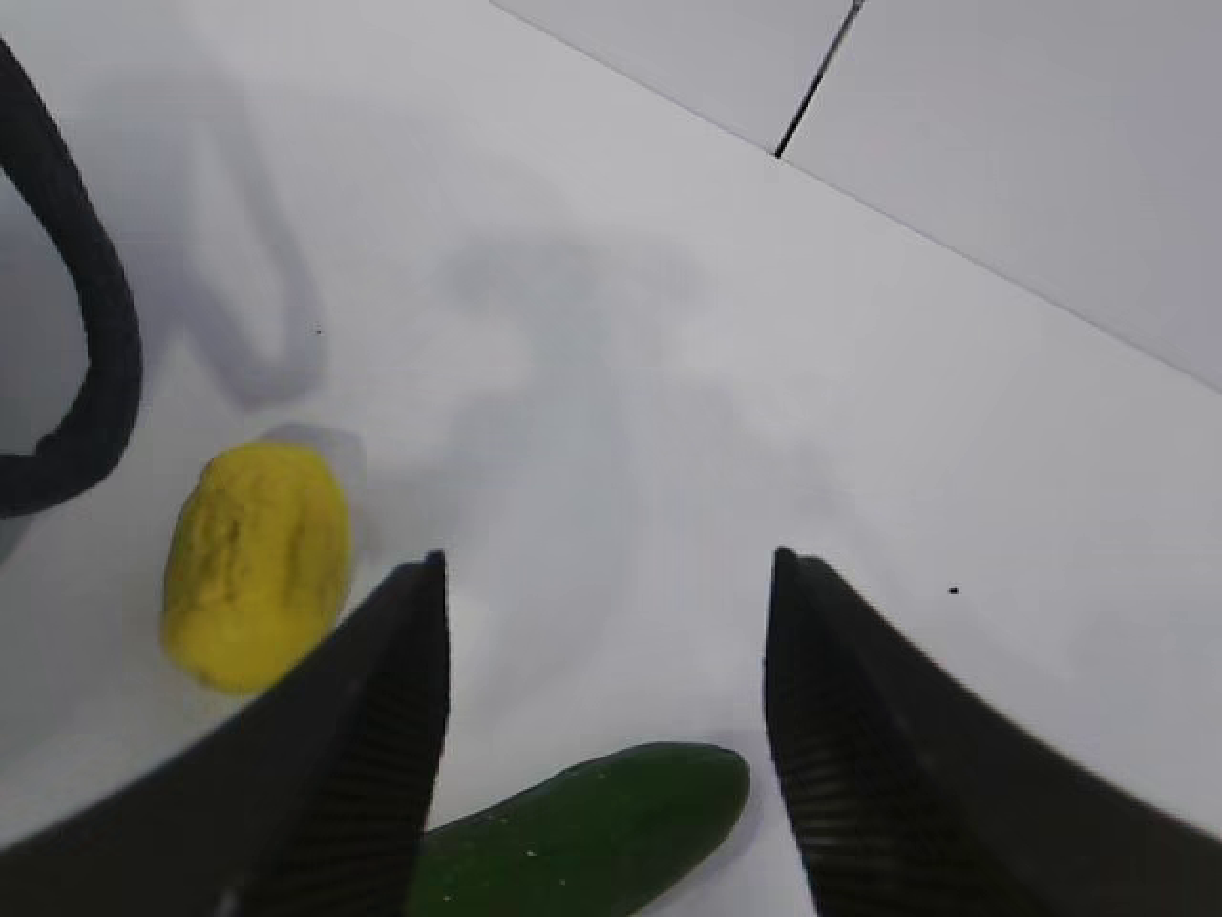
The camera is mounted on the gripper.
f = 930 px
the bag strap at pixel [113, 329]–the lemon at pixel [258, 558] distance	7.3 cm
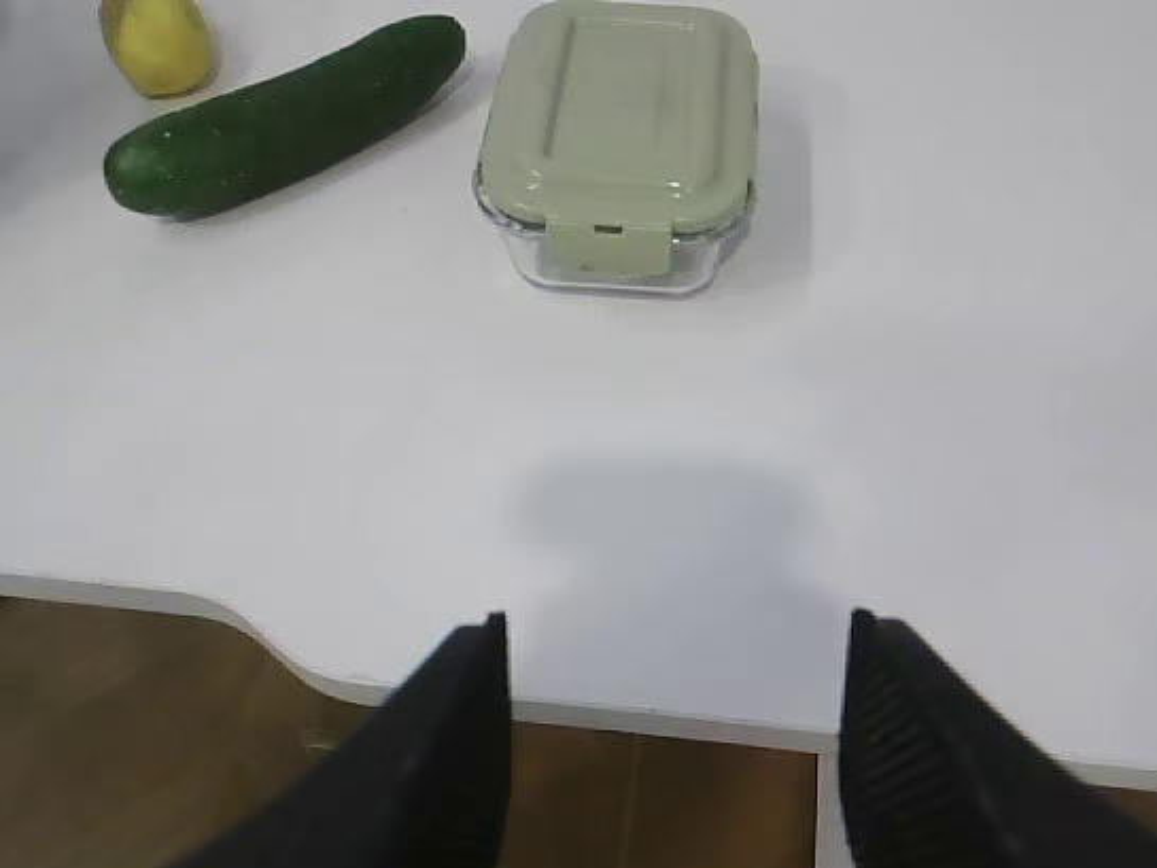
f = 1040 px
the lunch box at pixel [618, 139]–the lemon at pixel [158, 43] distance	23.1 cm
